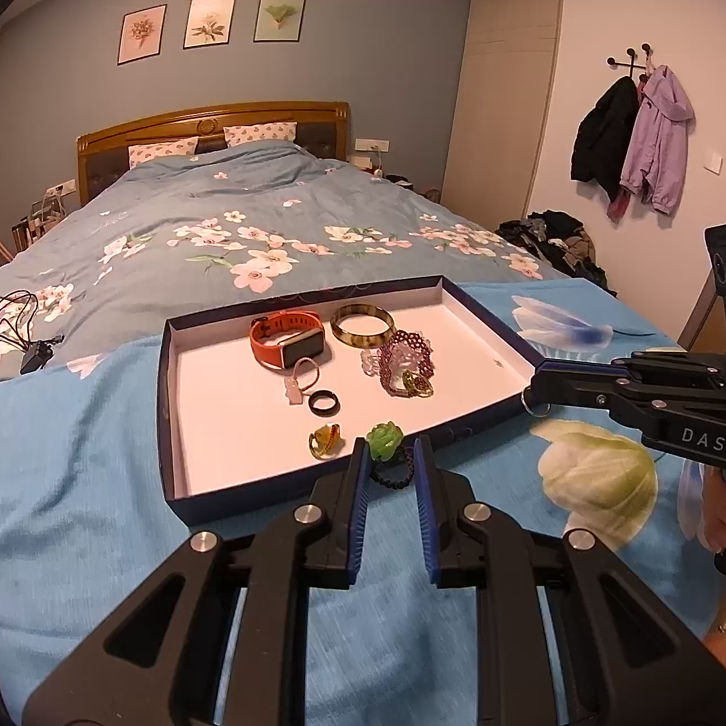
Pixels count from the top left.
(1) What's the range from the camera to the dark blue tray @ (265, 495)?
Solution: I'd estimate 16.9 centimeters.
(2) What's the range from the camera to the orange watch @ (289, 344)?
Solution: I'd estimate 26.0 centimeters.
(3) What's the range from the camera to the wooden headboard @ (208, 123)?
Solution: I'd estimate 145.7 centimeters.
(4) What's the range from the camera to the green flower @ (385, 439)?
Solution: I'd estimate 12.7 centimeters.
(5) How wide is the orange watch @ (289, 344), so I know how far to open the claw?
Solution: Maybe 6.2 centimeters.
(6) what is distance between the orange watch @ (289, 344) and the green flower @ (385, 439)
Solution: Straight line: 15.9 centimeters.
